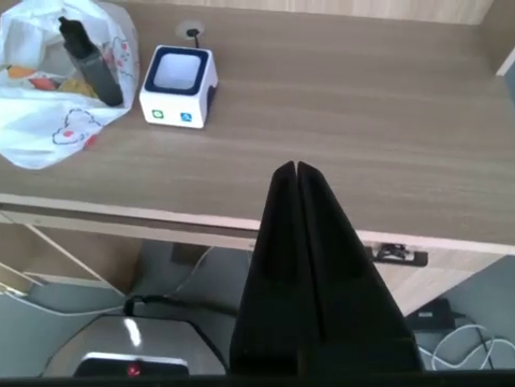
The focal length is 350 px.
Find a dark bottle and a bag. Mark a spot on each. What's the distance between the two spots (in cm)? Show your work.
Dark bottle: at (85, 54), depth ~ 49.8 cm
Bag: at (34, 114), depth ~ 47.3 cm
Difference across the image ~ 10.7 cm
Depth difference = 49.8 - 47.3 = 2.5 cm
Distance = sqrt(difference across the image**2 + depth difference**2) = sqrt(10.7**2 + 2.5**2) = 11.0 cm
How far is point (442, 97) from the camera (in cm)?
60.5
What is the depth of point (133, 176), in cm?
51.0
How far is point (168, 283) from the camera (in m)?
1.127
